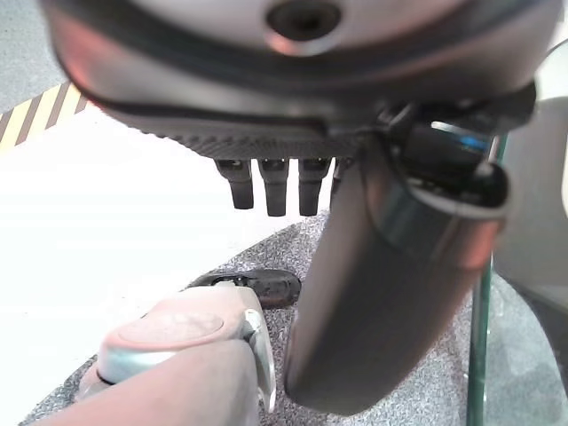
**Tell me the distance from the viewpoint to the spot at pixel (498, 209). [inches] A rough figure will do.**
2 inches, roughly.

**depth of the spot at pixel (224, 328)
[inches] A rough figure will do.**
The spot at pixel (224, 328) sits about 7 inches away.

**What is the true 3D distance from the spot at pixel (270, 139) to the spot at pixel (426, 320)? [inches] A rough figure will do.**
Approximately 2 inches.

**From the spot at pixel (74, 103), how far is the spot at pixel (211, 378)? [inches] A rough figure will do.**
The distance is about 24 inches.

